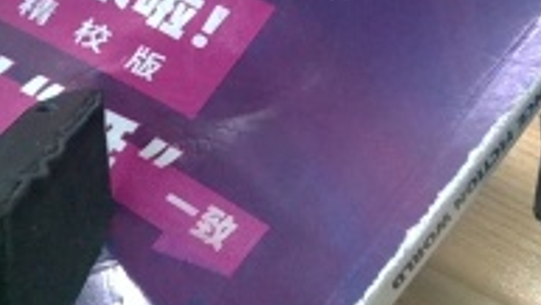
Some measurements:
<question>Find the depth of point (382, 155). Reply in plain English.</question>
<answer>It's 10.1 centimeters away.</answer>
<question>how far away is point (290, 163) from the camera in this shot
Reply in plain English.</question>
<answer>Somewhere near 10.4 centimeters.</answer>
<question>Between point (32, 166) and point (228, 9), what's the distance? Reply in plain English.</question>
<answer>Looks like 4.6 centimeters.</answer>
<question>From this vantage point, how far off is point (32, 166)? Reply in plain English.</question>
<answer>6.7 centimeters or so.</answer>
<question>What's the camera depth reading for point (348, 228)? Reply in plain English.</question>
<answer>Roughly 10.1 centimeters.</answer>
